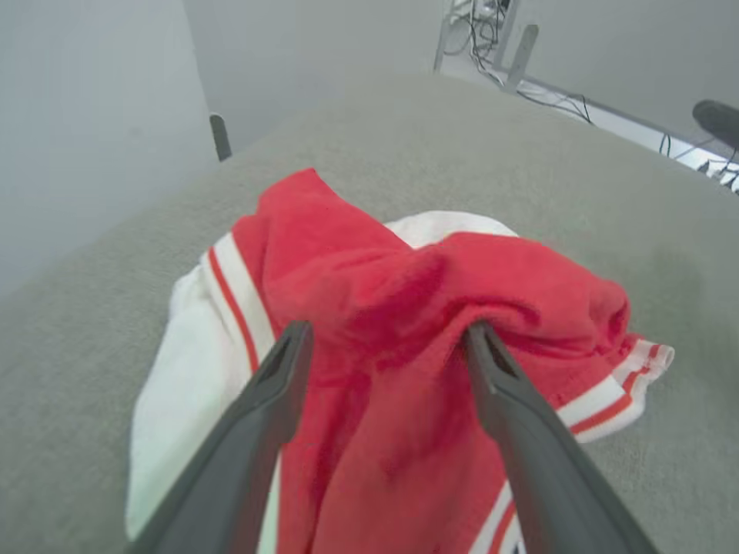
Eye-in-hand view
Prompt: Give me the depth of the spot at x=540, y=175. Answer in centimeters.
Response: 33.1 cm

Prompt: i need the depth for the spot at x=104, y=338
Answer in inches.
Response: 7.6 in

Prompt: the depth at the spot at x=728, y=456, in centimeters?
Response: 19.0 cm

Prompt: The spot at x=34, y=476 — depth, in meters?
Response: 0.151 m

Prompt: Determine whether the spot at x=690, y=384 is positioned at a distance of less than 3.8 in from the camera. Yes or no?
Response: no

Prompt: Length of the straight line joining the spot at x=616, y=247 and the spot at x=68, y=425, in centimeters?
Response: 34.8 cm

